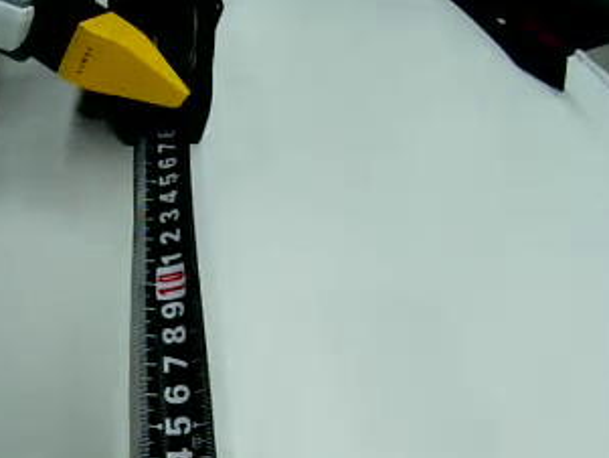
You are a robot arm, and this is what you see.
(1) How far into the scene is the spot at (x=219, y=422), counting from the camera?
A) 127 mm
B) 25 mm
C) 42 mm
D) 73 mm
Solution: A
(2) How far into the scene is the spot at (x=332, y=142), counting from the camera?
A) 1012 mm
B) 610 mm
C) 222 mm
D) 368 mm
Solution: C
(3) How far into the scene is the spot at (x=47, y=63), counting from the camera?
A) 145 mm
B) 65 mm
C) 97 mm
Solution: A
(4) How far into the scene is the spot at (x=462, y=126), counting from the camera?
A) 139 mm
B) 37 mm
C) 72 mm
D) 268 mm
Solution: D
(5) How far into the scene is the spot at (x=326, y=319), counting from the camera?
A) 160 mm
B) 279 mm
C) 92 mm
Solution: A
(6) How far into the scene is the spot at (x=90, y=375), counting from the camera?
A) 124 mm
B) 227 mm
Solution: A
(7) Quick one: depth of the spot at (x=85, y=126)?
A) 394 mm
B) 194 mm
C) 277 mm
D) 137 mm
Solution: B
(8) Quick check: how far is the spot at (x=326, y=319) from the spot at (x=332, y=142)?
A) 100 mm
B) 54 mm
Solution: A
